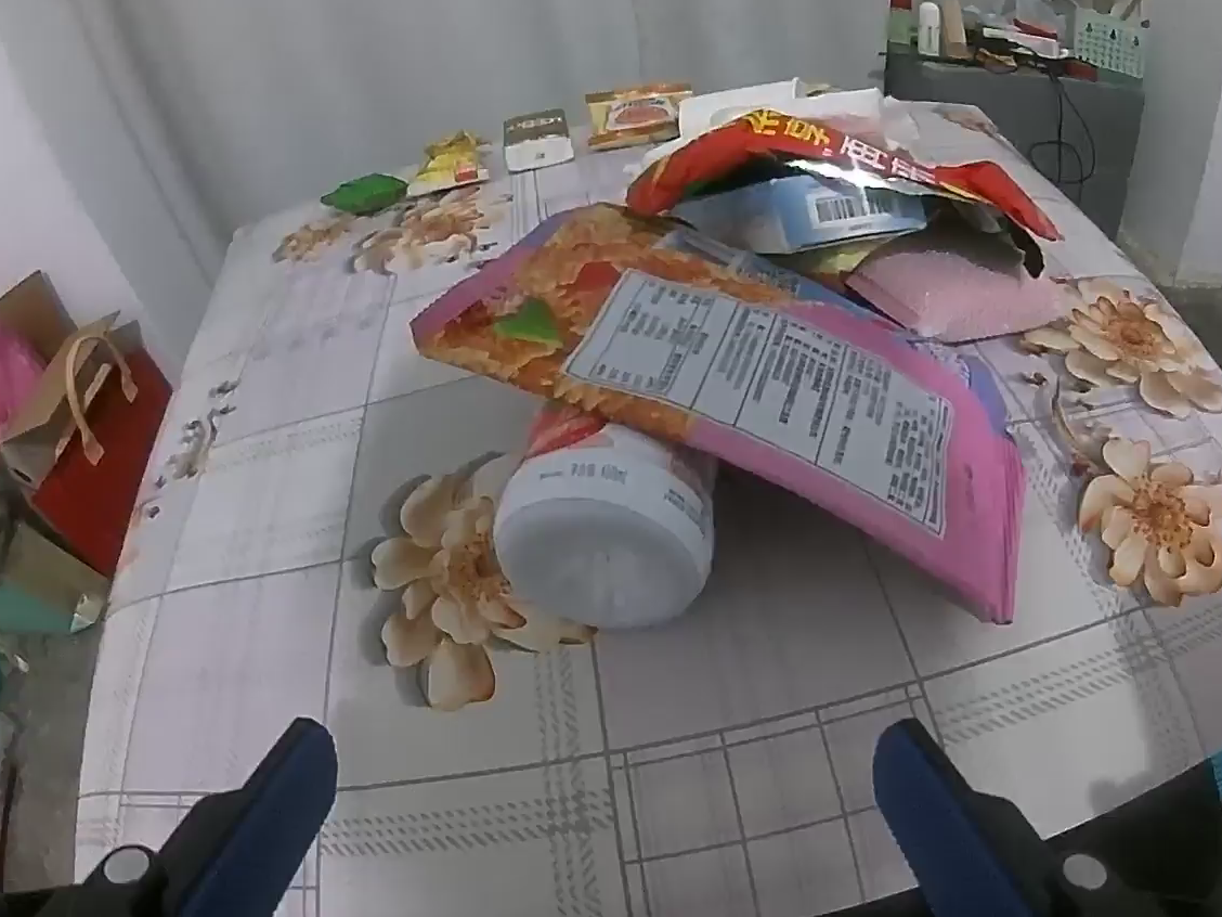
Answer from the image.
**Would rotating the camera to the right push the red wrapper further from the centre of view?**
no

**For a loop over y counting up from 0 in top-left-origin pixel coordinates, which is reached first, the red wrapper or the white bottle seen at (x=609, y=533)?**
the red wrapper

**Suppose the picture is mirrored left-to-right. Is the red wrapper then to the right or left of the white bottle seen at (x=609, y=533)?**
left

